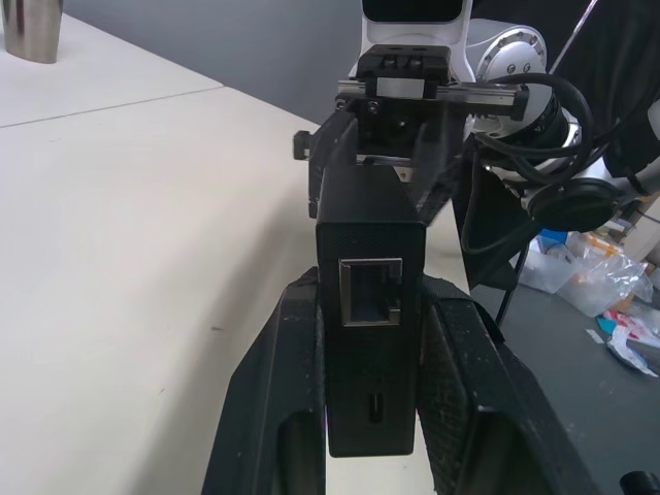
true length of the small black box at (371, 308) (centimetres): 7.1
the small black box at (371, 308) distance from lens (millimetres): 78
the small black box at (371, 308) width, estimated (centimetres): 1.8
